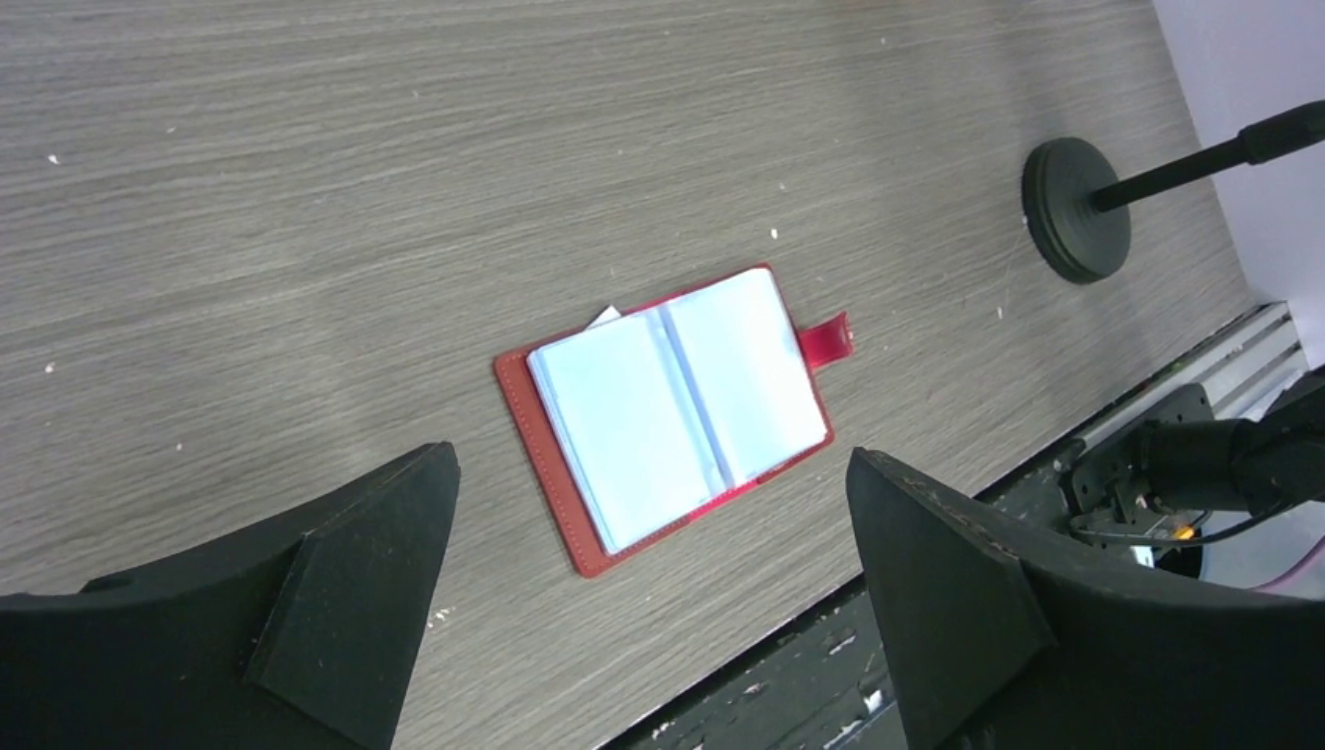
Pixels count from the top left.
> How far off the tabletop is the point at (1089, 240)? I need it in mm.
17 millimeters.
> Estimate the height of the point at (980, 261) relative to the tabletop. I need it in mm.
0 millimeters.
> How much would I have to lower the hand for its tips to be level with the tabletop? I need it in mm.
153 millimeters.
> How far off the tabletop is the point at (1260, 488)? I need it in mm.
84 millimeters.
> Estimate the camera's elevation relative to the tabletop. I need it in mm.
288 millimeters.
